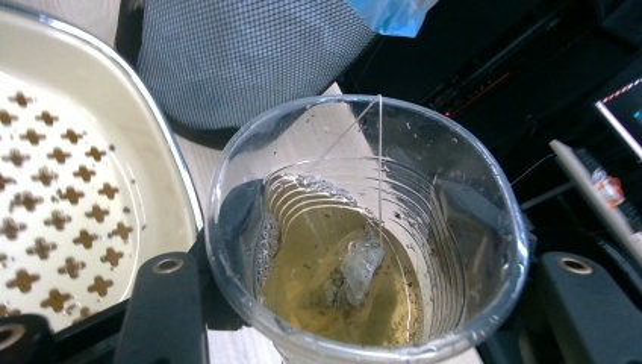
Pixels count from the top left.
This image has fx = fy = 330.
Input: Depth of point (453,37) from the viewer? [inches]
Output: ~56.8 in
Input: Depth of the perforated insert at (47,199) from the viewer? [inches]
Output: ~4.7 in
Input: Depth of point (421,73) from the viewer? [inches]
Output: ~62.4 in
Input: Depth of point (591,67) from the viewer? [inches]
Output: ~56.0 in
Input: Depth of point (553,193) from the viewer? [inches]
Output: ~64.0 in
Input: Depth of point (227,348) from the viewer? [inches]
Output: ~9.1 in
